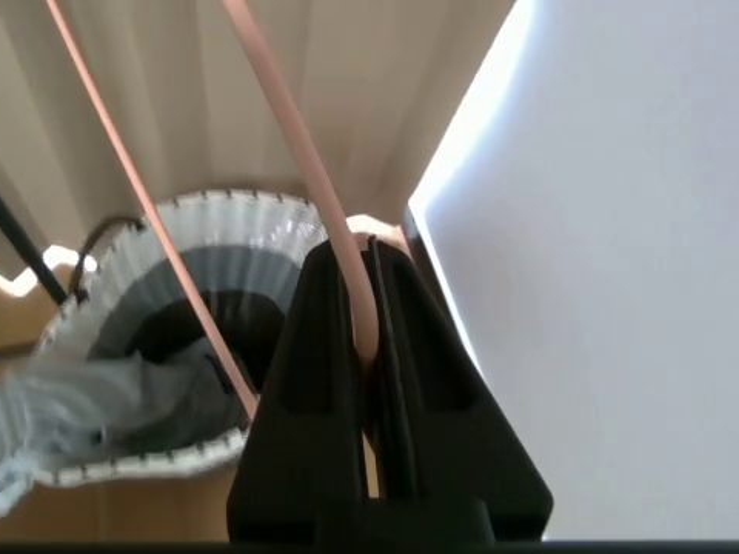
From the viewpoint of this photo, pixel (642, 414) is 74.4 cm away.
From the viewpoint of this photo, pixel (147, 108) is 79.3 cm away.
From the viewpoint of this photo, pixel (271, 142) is 99.4 cm away.
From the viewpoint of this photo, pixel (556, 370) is 88.7 cm away.
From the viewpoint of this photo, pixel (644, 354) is 73.1 cm away.
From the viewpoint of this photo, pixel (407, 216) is 132.6 cm away.
